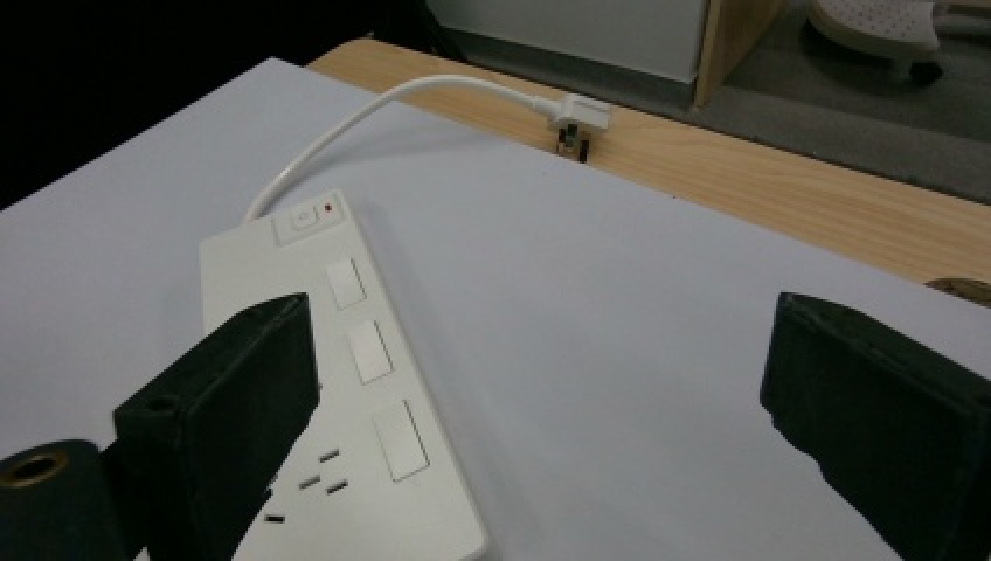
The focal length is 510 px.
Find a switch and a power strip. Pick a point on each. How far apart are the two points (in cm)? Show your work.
Switch: at (403, 452), depth ≈ 18.4 cm
Power strip: at (370, 501), depth ≈ 17.5 cm
Gap in the image plane ≈ 1.7 cm
Depth gap = 18.4 − 17.5 = 0.9 cm
Total distance = √(gap in the image plane² + depth gap²) = √(1.7² + 0.9²) = 1.9 cm
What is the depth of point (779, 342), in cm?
9.0
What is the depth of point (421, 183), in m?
0.328
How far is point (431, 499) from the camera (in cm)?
17.2
